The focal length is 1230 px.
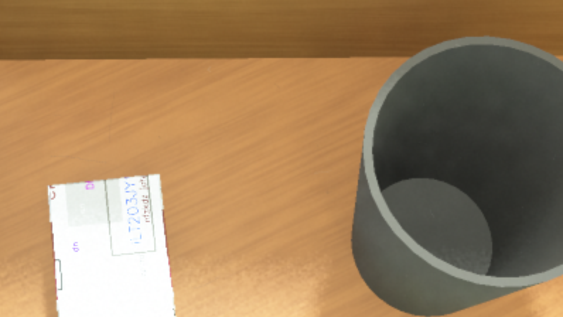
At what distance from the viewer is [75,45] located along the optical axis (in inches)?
20.40

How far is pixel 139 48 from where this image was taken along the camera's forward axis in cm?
52.4

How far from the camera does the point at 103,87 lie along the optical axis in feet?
1.737

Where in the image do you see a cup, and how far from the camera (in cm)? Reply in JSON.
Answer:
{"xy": [483, 176], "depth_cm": 50.6}

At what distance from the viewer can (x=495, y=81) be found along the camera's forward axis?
1.468 ft

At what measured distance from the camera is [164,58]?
1.759 ft

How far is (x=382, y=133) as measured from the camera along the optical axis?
1.479ft

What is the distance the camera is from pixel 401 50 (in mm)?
540
